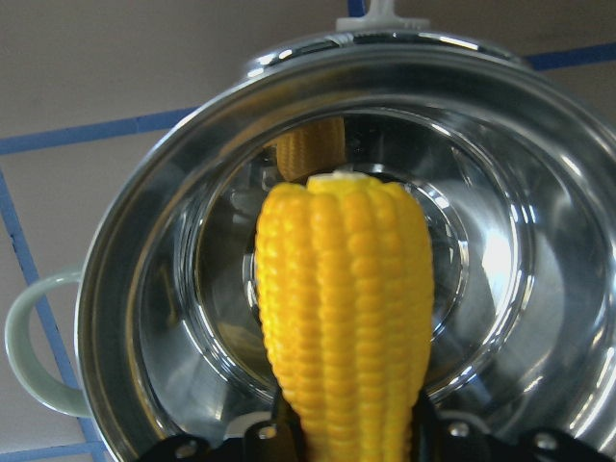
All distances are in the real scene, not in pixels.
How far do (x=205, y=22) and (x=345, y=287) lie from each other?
21.4cm

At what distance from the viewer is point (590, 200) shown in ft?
0.589

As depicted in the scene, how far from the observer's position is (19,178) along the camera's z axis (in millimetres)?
286

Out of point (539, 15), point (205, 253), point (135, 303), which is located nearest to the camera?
point (135, 303)

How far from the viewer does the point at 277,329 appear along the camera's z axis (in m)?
0.120

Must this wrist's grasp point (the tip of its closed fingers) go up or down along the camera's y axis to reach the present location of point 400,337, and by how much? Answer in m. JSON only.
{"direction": "up", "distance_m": 0.030}

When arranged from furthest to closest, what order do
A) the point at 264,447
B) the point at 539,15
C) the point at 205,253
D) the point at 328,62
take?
the point at 539,15 > the point at 205,253 > the point at 328,62 > the point at 264,447

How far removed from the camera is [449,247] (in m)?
0.271

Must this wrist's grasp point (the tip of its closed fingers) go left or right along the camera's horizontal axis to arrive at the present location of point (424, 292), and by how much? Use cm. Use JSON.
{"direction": "right", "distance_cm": 1.9}

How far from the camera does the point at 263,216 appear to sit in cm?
11.8

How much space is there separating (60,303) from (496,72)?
0.309 meters

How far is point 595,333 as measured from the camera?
0.687 feet

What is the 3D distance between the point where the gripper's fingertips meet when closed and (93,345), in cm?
9.7

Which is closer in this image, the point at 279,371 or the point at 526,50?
the point at 279,371

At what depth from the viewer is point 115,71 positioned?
0.268 meters

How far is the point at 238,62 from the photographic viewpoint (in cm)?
26.8

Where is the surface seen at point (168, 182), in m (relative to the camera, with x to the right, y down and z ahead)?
(-0.050, -0.017, 0.156)

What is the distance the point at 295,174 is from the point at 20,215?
200 mm

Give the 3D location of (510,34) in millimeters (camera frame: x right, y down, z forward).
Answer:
(119, -118, 267)

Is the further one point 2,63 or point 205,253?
point 2,63

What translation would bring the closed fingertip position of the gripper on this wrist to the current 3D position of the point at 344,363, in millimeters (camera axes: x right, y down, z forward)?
(-3, -23, -43)

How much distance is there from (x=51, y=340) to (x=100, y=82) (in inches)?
7.42

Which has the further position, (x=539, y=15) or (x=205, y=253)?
(x=539, y=15)

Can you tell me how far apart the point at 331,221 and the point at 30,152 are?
0.255 metres

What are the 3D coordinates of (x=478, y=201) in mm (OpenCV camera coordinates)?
(94, -16, 251)

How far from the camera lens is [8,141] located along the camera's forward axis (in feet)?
0.915

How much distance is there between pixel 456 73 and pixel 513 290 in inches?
6.14
